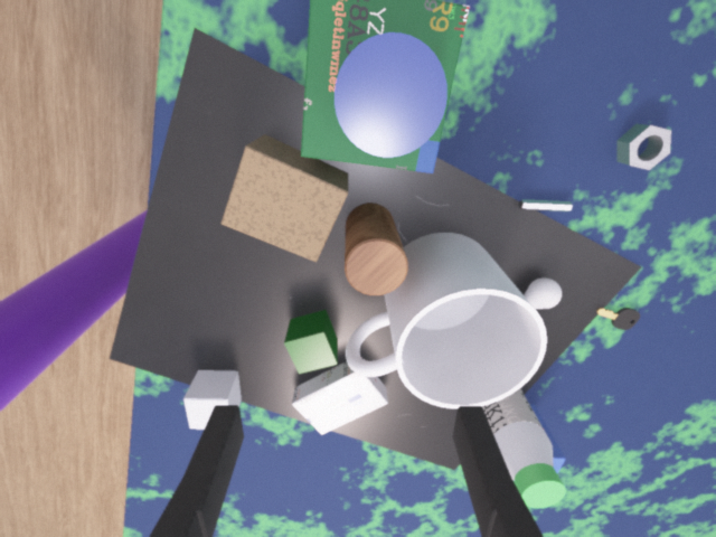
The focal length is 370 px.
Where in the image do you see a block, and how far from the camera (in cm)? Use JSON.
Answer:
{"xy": [311, 341], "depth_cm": 28.2}

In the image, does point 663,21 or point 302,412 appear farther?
point 302,412

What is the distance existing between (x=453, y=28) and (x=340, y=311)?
0.209 m

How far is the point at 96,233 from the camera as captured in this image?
37.97 inches

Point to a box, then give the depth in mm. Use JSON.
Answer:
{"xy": [285, 197], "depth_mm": 211}

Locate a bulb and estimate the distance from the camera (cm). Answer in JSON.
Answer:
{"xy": [543, 293], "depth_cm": 28.1}

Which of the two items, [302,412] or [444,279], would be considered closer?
[444,279]

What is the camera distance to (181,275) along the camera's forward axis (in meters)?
0.290

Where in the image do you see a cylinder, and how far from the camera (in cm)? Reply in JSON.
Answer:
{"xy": [374, 251], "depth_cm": 20.6}

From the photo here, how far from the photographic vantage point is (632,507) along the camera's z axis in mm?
445

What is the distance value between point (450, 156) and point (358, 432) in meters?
0.278

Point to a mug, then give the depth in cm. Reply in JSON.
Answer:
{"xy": [458, 331], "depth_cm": 30.6}

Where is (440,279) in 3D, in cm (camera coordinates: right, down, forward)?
(4.9, 0.6, 22.0)

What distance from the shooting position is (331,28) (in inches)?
6.90

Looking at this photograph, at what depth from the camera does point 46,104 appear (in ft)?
2.715

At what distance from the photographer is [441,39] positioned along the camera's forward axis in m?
0.178

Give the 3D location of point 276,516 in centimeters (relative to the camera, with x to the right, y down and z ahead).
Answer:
(-9.5, 29.1, 43.5)

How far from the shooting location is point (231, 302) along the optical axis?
30.2 centimetres

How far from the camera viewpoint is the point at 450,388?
253 millimetres

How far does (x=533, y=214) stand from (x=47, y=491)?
1971 mm

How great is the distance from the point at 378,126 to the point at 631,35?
18.3 centimetres

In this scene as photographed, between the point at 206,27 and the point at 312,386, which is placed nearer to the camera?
the point at 206,27
